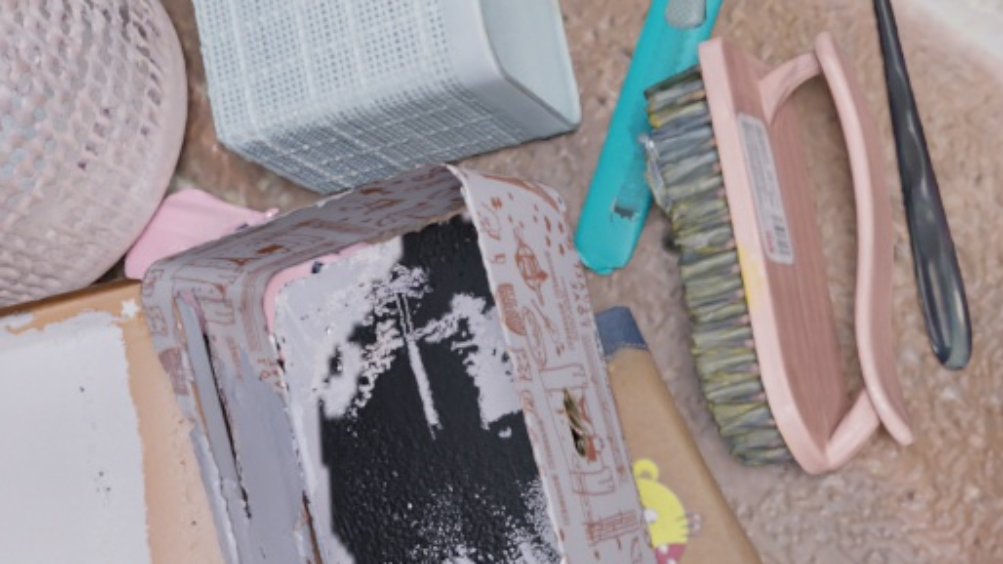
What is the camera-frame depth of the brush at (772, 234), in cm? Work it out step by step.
Edges: (722, 39), (831, 473)
Actual size parallel to the image plane: about 15.1 cm
Size in pixels = sqrt((831 - 722)^2 + (473 - 39)^2) = 447 px
Focal length: about 1790 px
Distance = focal length * actual size / size in pixels = 1790 * 15.1 / 447 = 60.5 cm
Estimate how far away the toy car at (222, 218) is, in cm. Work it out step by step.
Edges: (166, 196), (349, 255)
Actual size parallel to the image plane: about 7.3 cm
Size in pixels = sqrt((349 - 166)^2 + (255 - 196)^2) = 192 px
Distance = focal length * actual size / size in pixels = 1790 * 7.3 / 192 = 68.1 cm
